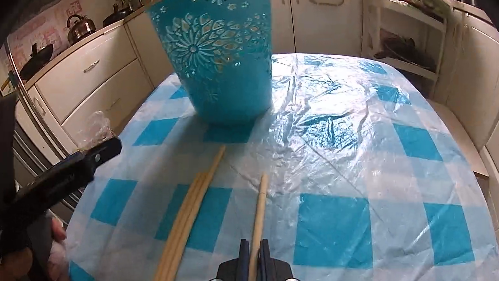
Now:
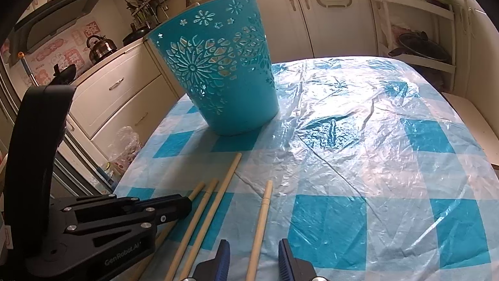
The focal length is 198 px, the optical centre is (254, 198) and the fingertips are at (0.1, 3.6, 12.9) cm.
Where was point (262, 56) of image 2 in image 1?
[267, 45]
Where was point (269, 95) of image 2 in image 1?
[267, 86]
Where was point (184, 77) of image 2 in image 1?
[181, 59]
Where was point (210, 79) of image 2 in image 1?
[211, 63]
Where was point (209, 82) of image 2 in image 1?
[209, 66]
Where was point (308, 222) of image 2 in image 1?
[316, 222]
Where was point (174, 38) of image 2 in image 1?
[179, 14]
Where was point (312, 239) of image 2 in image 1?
[321, 239]
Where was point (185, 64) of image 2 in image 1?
[186, 44]
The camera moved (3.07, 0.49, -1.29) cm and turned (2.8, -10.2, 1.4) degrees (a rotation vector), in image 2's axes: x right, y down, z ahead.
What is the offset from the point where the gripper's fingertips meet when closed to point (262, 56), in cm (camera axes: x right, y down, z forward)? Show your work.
In image 1: (267, 45)
Lens distortion: large, but it mostly cancels out here
Without the rotation = (267, 45) rotated by (-2.8, 10.2, -1.4) degrees = (298, 56)
Parallax in x = 298 - 262 = 36 px
Pixels from centre = 298 - 254 = 44 px
Depth = (focal length × move right - pixels from centre × move ahead) / parallax = (198 × 3.07 - 44 × (-1.29)) / 36 = (607.86 - (-56.76)) / 36 = 664.62 / 36 = 18.5 cm
Right of the camera ≈ 0.8 cm
Down from the camera ≈ -16.4 cm
Offset = (right, down, depth) - fingertips = (0.8, -16.4, 18.5) - (0.1, 3.6, 12.9) = (0.7, -20.0, 5.6) cm
Would the fingertips close on that exact spot? no
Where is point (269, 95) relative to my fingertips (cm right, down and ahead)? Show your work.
In image 1: (267, 86)
Lens distortion: large, but it mostly cancels out here
Without the rotation = (267, 86) rotated by (-2.8, 10.2, -1.4) degrees = (300, 95)
Parallax in x = 300 - 269 = 31 px
Pixels from centre = 300 - 254 = 46 px
Depth = (focal length × move right - pixels from centre × move ahead) / parallax = (198 × 3.07 - 46 × (-1.29)) / 31 = (607.86 - (-59.34)) / 31 = 667.2 / 31 = 21.5 cm
Right of the camera ≈ 1.8 cm
Down from the camera ≈ -12.5 cm
Offset = (right, down, depth) - fingertips = (1.8, -12.5, 21.5) - (0.1, 3.6, 12.9) = (1.7, -16.1, 8.6) cm
Would the fingertips close on that exact spot? no
